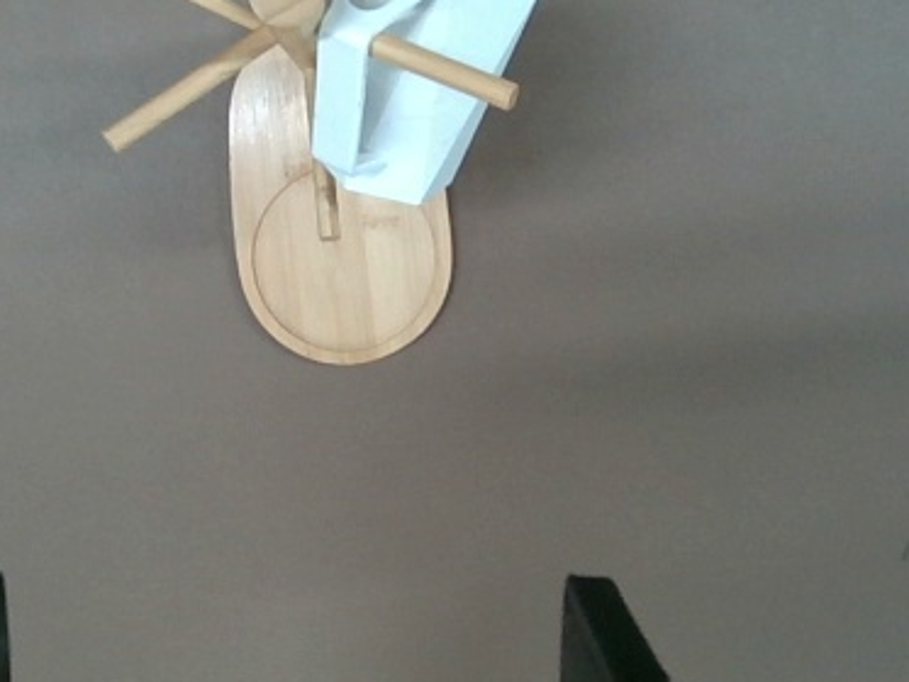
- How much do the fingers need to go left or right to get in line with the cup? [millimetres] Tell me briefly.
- About 36 millimetres right, I think.
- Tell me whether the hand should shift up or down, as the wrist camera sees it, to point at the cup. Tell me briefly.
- Up in the wrist-cam view.
